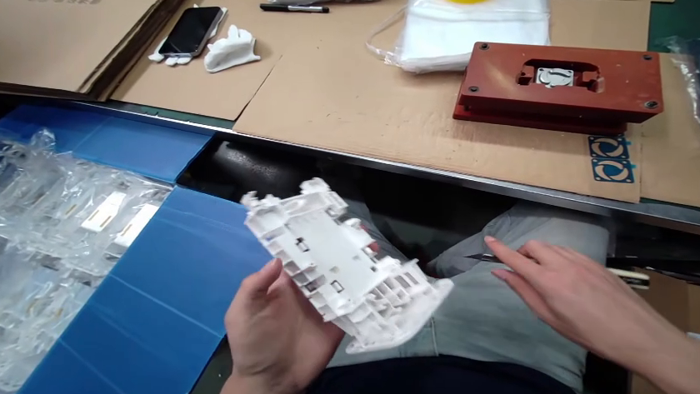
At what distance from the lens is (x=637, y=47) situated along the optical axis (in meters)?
0.33

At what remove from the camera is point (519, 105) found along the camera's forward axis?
0.972 feet

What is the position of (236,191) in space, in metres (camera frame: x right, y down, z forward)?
(-0.457, -0.034, 1.133)

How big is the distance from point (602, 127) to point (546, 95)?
0.09 m

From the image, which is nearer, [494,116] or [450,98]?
[494,116]

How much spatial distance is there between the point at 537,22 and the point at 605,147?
281 mm

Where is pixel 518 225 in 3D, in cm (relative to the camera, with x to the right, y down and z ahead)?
(28.8, 6.4, 43.7)

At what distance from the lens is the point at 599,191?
29.6 centimetres

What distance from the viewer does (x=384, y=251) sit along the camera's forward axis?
569 millimetres

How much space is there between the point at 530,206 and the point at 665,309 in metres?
0.41

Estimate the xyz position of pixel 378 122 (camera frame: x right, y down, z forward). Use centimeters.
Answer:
(4.1, -14.3, 37.4)

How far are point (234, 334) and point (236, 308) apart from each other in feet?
0.07

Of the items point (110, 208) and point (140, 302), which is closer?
point (140, 302)

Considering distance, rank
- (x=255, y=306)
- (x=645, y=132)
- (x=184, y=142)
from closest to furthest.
(x=255, y=306), (x=645, y=132), (x=184, y=142)

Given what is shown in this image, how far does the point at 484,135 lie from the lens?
340mm

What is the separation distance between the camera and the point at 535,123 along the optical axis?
1.029 ft

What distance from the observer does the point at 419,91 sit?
378 mm

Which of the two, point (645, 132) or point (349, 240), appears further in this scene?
point (645, 132)

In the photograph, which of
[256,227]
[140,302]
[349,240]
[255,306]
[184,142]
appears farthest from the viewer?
[184,142]

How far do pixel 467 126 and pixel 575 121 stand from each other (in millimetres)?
123

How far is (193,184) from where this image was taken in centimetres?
118.2

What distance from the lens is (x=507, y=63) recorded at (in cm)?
29.7

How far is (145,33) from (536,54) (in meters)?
0.65
